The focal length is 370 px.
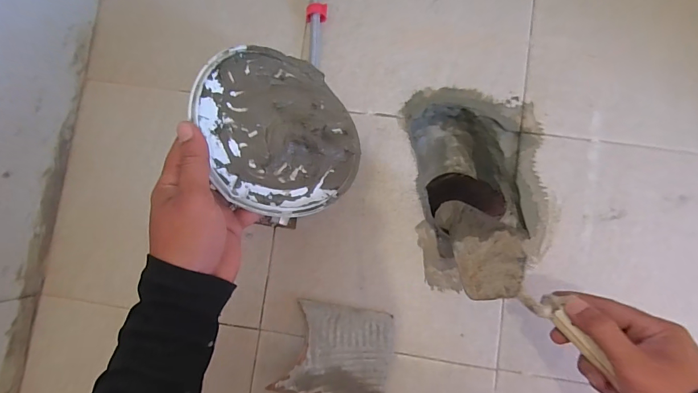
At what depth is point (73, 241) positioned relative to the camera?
1.555ft

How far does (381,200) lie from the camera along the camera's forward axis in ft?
1.600

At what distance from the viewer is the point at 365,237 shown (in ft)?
1.594

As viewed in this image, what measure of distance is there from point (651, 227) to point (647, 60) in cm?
21.0

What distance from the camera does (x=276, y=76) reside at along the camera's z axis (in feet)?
1.232

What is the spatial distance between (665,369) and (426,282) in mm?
232

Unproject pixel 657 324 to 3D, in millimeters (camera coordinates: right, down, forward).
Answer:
(258, 108, 331)

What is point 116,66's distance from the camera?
0.492 metres

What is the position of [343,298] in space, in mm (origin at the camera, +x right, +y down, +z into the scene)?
(-9, 129, 478)

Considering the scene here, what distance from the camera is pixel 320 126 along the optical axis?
368 mm

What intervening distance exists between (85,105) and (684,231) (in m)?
0.781

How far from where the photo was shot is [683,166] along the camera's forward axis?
1.587 ft

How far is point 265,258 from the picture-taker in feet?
1.575

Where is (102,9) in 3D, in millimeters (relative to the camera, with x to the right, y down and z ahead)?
(-340, -256, 495)

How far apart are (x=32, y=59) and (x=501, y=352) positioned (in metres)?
0.644

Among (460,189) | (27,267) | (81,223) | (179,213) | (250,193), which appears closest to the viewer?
(179,213)

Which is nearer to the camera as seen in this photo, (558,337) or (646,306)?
(558,337)

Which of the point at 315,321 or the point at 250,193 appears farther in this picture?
the point at 315,321

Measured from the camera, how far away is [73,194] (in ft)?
1.574

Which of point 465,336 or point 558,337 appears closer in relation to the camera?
point 558,337

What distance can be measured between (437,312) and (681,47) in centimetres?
45.8

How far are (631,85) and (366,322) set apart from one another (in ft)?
1.470

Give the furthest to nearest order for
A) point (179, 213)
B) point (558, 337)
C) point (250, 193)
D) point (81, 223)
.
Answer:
point (81, 223), point (558, 337), point (250, 193), point (179, 213)
